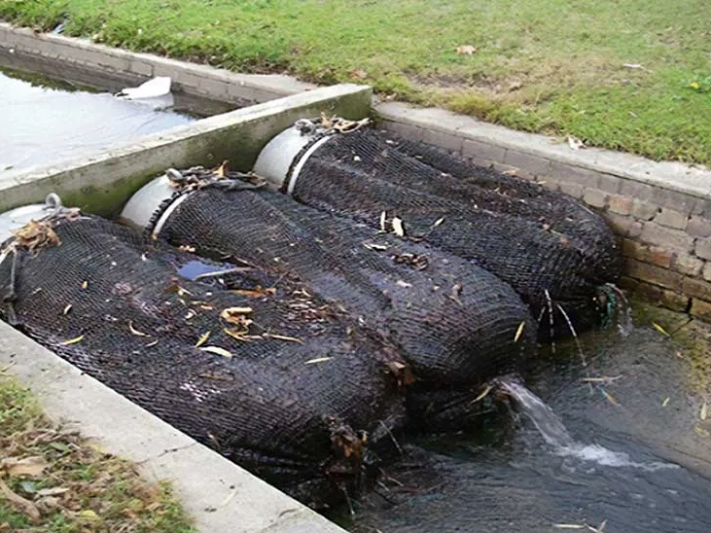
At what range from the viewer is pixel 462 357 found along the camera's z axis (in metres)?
4.23

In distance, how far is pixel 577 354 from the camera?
5.21 metres

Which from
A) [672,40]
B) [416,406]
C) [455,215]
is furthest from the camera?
[672,40]

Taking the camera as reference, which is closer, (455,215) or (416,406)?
(416,406)

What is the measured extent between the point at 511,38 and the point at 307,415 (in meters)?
5.88

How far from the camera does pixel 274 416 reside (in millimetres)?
3574

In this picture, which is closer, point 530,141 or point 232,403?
point 232,403

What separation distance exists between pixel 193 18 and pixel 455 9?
309cm

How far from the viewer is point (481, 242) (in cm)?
514

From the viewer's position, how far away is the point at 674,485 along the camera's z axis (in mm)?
4127

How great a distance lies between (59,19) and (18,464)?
9161mm

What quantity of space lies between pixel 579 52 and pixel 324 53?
96.5 inches

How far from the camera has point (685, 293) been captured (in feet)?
18.3

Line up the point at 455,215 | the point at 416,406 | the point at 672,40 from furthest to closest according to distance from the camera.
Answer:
the point at 672,40
the point at 455,215
the point at 416,406

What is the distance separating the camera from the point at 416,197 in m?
5.46

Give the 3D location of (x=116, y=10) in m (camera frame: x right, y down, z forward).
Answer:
(-3.05, -3.27, 10.55)

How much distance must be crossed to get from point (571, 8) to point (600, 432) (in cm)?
629

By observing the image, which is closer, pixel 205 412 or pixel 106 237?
pixel 205 412

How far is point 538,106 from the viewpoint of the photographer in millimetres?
6673

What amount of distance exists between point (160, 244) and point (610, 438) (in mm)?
2839

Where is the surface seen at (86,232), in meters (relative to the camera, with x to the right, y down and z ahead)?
(-1.55, -0.19, 4.75)

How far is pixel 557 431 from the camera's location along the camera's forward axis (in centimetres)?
447

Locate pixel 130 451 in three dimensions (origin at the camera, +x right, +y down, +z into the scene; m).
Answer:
(-0.83, 0.69, 3.07)
